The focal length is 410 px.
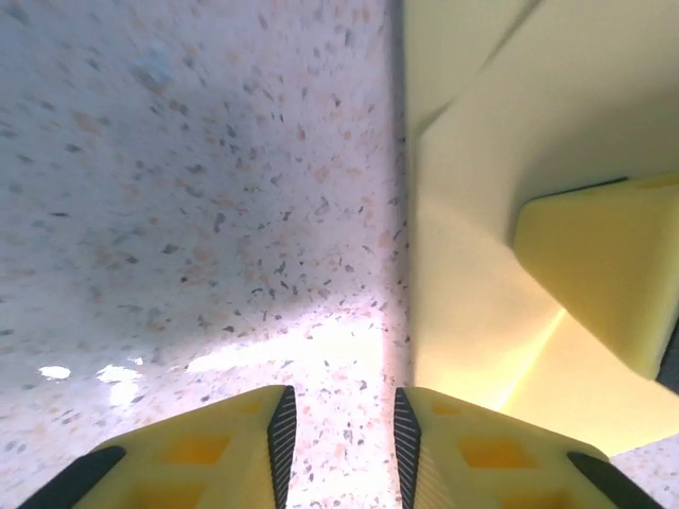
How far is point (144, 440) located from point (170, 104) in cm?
7.1

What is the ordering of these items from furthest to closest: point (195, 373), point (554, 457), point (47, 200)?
1. point (195, 373)
2. point (47, 200)
3. point (554, 457)

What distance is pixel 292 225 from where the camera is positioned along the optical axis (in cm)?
11.0

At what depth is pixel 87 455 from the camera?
61 millimetres

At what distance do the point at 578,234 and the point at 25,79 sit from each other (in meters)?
0.119

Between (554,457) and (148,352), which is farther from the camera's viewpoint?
(148,352)

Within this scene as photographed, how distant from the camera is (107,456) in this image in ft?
0.198

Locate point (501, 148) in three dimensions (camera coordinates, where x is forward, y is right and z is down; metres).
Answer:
(0.099, 0.039, -0.025)

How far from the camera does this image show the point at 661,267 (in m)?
0.068

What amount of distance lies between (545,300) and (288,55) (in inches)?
3.57

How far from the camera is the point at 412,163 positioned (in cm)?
11.4

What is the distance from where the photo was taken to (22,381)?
0.098 metres

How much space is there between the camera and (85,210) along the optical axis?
0.094m

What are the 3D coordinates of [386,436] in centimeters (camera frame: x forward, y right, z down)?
(14.0, 1.6, 6.2)

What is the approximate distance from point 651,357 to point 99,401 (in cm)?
12.3

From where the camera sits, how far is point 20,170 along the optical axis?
0.088 m

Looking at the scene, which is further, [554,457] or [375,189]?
[375,189]

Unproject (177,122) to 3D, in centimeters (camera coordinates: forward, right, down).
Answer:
(9.5, -3.8, -3.1)

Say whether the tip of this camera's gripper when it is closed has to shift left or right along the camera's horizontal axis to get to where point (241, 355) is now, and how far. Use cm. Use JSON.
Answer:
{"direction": "left", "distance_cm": 2.9}

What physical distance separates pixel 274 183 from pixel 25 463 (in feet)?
0.311

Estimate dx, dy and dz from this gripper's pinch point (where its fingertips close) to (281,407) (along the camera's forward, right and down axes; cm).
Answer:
(-1.5, -1.2, -0.5)

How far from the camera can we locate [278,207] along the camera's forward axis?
108 millimetres

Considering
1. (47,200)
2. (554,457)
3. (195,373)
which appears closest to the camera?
(554,457)

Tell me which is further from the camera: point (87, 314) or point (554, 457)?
point (87, 314)

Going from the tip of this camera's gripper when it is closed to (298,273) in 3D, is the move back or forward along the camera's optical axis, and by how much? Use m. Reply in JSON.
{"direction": "forward", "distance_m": 0.021}

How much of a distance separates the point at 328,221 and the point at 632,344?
7.3 cm

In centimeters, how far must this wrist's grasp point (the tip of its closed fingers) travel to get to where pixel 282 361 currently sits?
3.2
